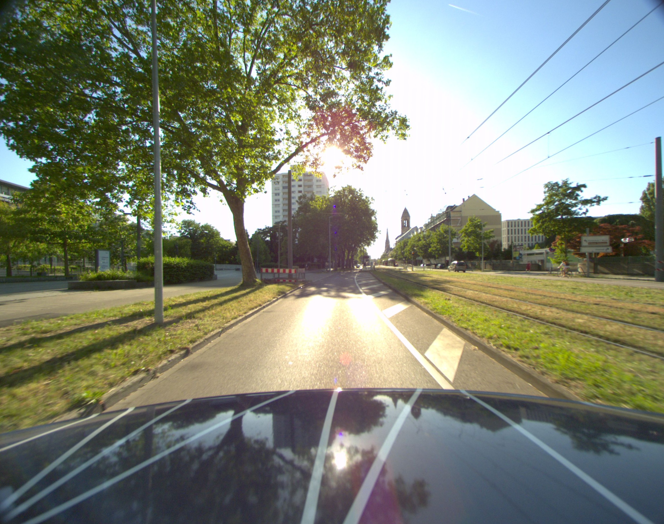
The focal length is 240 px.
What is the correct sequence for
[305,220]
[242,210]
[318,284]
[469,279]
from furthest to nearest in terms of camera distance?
1. [305,220]
2. [469,279]
3. [318,284]
4. [242,210]

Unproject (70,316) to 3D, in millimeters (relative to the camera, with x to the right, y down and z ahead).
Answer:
(-7302, 1525, 6966)

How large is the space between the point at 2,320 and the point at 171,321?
4528 millimetres

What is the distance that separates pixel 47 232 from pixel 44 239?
0.70m

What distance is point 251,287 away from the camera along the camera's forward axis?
12.7 m

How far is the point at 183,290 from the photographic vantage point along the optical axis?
13.1 metres

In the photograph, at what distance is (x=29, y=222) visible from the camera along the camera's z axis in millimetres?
18184

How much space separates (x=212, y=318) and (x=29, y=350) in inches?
124

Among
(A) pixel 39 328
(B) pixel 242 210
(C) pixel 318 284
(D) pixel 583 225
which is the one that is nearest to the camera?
(A) pixel 39 328

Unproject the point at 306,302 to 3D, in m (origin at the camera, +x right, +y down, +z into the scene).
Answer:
(-1.07, 1.72, 10.44)

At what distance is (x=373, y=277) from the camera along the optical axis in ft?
77.5

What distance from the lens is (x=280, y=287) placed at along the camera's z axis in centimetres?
1441

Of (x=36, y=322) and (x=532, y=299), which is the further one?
(x=532, y=299)

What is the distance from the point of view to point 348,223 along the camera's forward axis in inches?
1634

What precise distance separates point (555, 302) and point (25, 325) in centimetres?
1471

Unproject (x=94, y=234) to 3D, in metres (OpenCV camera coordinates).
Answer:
(-19.59, -2.23, 20.62)

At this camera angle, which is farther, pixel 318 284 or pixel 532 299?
pixel 318 284

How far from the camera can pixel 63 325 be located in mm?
5829

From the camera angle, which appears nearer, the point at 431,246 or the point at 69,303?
the point at 69,303

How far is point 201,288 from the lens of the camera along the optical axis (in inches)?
577

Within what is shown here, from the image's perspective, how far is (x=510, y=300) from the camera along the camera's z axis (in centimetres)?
881

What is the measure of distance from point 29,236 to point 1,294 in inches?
407

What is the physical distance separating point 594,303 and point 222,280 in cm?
2229
